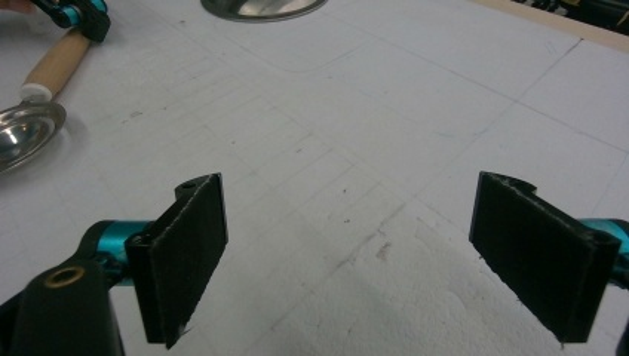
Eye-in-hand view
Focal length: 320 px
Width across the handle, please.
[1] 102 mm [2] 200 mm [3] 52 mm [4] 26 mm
[4]

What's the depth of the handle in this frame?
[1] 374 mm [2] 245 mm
[2]

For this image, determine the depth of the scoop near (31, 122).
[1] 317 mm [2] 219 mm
[2]

